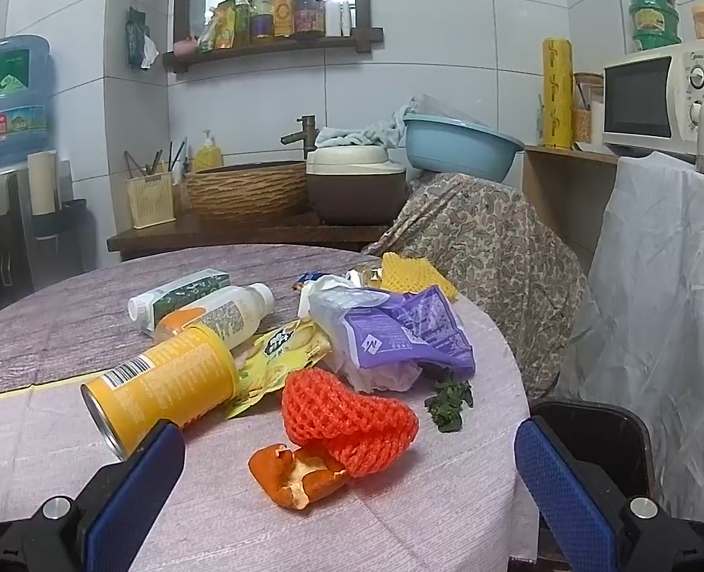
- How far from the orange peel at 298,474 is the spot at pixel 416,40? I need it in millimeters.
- roughly 1381 mm
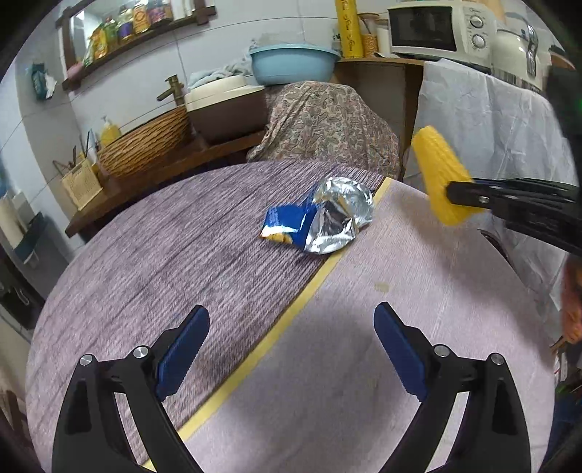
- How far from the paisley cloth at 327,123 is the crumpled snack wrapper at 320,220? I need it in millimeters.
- roughly 570 mm
